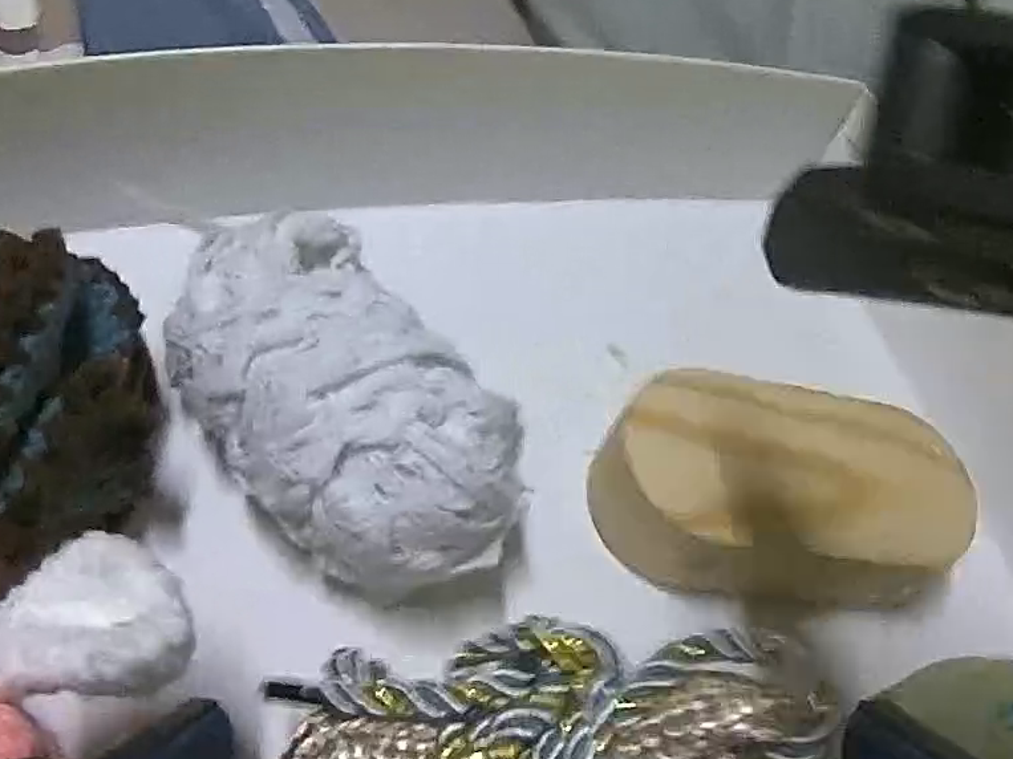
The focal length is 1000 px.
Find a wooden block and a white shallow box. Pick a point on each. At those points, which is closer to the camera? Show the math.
Wooden block: at (736, 486), depth ≈ 20.0 cm
White shallow box: at (566, 210), depth ≈ 26.5 cm
Comparison: 20.0 < 26.5
Answer: wooden block
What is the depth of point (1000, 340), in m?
0.245
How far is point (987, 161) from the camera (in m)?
0.073
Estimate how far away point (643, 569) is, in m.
0.207
